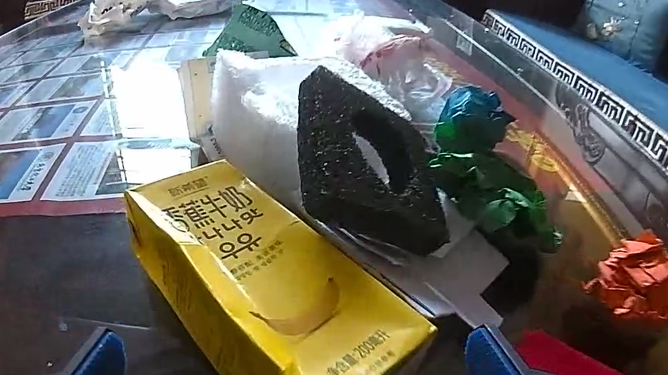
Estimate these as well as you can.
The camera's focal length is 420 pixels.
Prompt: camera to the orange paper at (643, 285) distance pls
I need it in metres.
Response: 0.130 m

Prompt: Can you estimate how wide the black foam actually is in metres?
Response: 0.070 m

